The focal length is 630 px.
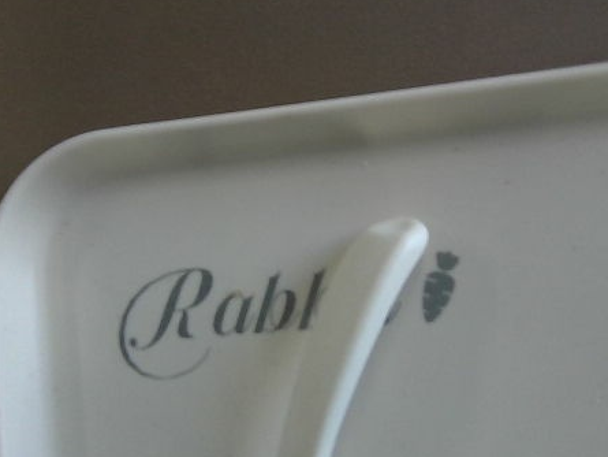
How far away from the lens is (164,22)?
0.17m

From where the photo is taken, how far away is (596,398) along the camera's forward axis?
5.68 inches

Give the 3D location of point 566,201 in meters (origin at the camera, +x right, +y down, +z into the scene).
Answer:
(0.061, -0.006, 0.148)

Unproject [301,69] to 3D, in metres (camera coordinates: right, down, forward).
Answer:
(-0.001, -0.041, 0.163)

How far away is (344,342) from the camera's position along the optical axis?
15.0 centimetres

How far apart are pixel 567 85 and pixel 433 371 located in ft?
0.24

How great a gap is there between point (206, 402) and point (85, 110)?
0.09 m

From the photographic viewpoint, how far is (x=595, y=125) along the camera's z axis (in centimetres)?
14.7

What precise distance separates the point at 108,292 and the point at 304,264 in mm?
52

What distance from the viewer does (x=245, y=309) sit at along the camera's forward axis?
6.25 inches

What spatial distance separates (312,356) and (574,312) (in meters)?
0.06

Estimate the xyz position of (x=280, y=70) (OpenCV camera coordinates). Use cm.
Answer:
(-0.6, -4.1, 16.4)

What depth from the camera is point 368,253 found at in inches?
5.98

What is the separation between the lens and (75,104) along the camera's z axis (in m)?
0.17

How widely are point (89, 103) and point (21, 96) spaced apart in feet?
0.07

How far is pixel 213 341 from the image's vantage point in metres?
0.16

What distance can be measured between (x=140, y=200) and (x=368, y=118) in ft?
0.21

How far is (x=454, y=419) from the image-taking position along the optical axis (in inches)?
5.87
